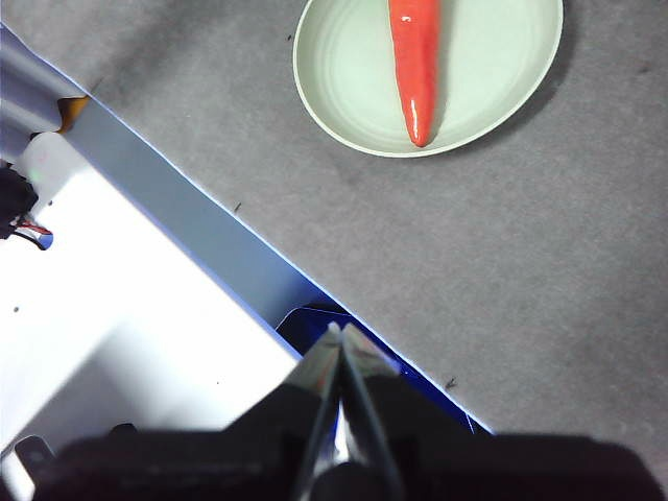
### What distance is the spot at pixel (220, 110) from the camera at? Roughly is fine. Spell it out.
Sixteen inches

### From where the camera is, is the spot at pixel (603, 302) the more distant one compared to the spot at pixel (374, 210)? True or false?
False

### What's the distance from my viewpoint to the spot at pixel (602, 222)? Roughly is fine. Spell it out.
Twelve inches

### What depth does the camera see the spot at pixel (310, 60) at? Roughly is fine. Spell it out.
Sixteen inches

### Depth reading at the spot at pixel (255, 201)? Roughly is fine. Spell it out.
Fifteen inches

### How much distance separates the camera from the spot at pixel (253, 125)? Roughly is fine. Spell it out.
Sixteen inches

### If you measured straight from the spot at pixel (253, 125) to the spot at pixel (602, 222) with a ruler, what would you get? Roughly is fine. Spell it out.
Eleven inches

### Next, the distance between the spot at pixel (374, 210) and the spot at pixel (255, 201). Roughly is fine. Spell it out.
Four inches

